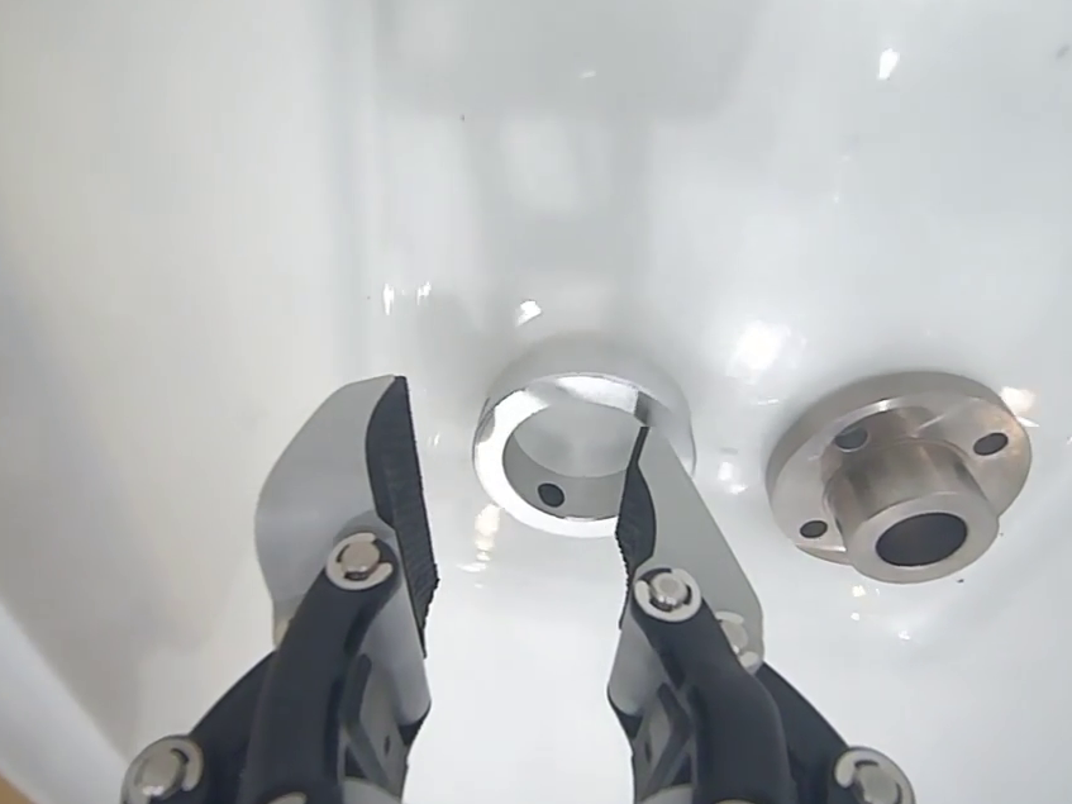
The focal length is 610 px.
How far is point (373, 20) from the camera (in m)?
0.099
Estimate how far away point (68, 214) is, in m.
0.128
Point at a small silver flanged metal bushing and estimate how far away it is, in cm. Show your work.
Position in the image: (897, 476)
Edge pixels: (857, 570), (936, 374)
Apparent size = sqrt((936 - 857)^2 + (570 - 374)^2) = 211 px
True size: about 4.6 cm
Depth = focal length * true size / apparent size = 610 * 4.6 / 211 = 13.3 cm
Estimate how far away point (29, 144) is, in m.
0.119
